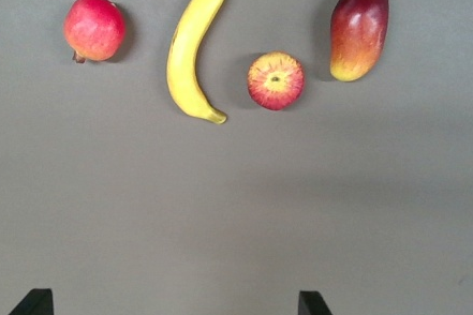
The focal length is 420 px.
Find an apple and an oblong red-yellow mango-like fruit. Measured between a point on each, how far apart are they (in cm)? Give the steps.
Apple: at (276, 78), depth ~ 50.5 cm
Oblong red-yellow mango-like fruit: at (359, 25), depth ~ 49.1 cm
Gap in the image plane ~ 11.5 cm
Depth gap = 50.5 - 49.1 = 1.4 cm
Distance = sqrt(gap in the image plane**2 + depth gap**2) = sqrt(11.5**2 + 1.4**2) = 11.6 cm
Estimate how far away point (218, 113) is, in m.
0.574
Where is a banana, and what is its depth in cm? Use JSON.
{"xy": [196, 17], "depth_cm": 52.5}
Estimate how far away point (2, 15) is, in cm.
57.9
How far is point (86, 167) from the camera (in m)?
0.620
